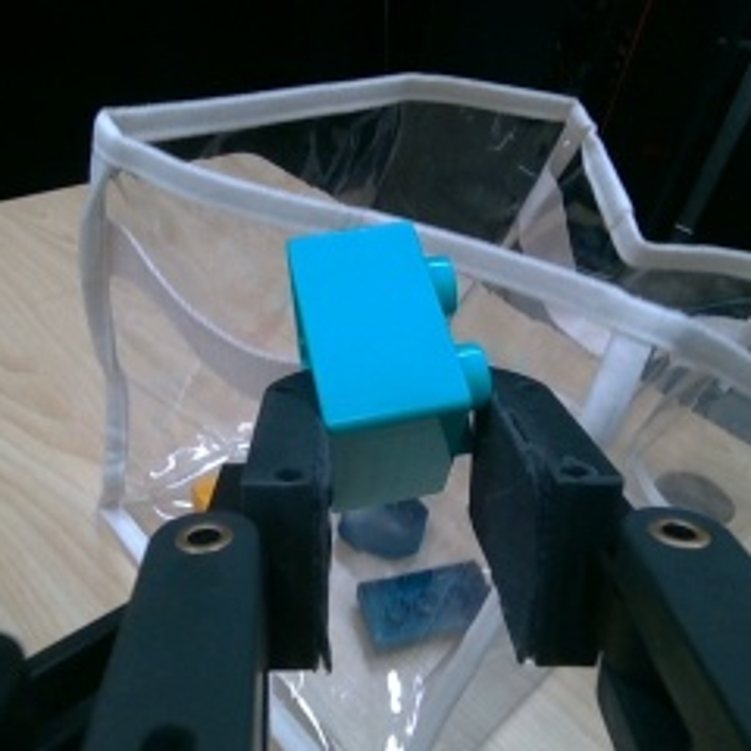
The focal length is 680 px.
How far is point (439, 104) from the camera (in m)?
0.30
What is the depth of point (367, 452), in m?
0.09
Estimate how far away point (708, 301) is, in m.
0.28
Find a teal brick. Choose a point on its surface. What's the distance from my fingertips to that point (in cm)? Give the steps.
Where the fingertips would meet: pixel (400, 415), depth ≈ 11.2 cm
Teal brick: pixel (383, 355), depth ≈ 9.3 cm
Ahead = object depth - fingertip depth = 9.3 - 11.2 = -1.9 cm
Right of the fingertips ≈ -0.4 cm
Down from the fingertips ≈ -0.9 cm
Straight-line distance = sqrt(ahead^2 + right^2 + down^2) = sqrt((-1.9)^2 + (-0.4)^2 + (-0.9)^2) = 2.1 cm
